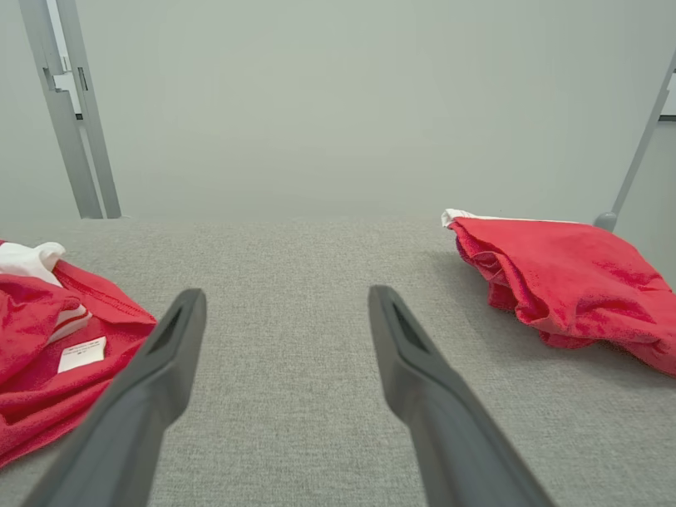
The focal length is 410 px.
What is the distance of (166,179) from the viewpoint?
0.717 m

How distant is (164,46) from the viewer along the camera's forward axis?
61.4 cm

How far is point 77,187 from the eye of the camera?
69.6 centimetres

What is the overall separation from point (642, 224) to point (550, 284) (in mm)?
1990

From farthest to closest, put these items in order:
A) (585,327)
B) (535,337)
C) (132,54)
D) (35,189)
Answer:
(35,189), (132,54), (535,337), (585,327)

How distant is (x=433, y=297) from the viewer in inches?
13.35

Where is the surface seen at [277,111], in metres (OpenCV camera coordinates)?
(-0.104, -0.240, 0.694)

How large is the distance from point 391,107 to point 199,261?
49.5 centimetres

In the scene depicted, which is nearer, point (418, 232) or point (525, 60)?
point (418, 232)

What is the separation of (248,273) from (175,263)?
6.7 cm

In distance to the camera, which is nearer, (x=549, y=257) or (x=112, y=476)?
(x=112, y=476)

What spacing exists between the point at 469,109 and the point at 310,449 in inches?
26.80

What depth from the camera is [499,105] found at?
0.753 metres

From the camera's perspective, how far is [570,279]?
29.0cm

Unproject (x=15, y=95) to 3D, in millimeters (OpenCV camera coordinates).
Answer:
(-531, -266, 601)

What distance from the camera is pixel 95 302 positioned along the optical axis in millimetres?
262

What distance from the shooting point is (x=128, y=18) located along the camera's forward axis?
58.6cm

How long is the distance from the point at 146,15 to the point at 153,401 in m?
0.699

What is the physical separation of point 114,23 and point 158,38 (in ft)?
0.226

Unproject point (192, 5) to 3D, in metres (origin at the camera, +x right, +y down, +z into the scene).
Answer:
(-0.218, -0.375, 0.595)

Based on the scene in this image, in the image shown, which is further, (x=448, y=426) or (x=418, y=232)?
(x=418, y=232)

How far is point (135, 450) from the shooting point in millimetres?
60

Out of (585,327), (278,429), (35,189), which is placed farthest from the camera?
(35,189)
